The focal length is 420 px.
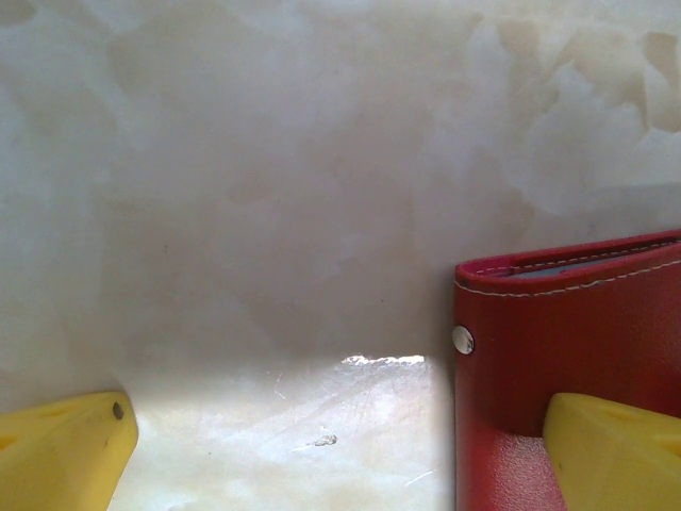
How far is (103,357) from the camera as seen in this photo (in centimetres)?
8.8

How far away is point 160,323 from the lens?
0.290ft

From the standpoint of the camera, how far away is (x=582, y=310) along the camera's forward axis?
86 millimetres

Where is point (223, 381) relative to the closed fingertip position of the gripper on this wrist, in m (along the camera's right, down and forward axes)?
(-0.026, -0.006, 0.002)

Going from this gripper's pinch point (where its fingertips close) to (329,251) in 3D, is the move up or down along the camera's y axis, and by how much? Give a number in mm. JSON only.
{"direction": "up", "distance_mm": 36}

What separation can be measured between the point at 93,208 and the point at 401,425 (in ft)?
0.29

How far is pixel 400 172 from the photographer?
3.55 inches

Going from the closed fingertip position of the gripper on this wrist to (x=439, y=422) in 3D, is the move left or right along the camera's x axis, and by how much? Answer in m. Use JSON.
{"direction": "right", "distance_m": 0.028}

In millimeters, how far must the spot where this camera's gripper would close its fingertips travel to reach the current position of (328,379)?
9

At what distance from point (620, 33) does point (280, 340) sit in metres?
0.10

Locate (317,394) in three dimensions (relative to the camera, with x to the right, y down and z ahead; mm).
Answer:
(-4, 33, 102)

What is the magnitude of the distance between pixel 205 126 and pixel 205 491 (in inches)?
3.40

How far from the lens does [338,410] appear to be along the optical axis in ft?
0.34

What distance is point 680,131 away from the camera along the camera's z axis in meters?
0.10

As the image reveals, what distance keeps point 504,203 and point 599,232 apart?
0.03 m

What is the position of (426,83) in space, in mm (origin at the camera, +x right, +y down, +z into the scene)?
(19, -36, 86)

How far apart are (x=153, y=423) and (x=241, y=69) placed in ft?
0.26

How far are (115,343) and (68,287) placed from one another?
0.01 m

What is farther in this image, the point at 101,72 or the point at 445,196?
the point at 445,196

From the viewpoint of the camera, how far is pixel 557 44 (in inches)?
3.51

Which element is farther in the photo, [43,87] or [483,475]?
[483,475]

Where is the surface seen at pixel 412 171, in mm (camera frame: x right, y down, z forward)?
(17, -19, 91)

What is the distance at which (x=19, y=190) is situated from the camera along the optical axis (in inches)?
2.98

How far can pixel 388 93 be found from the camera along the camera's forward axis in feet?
0.28
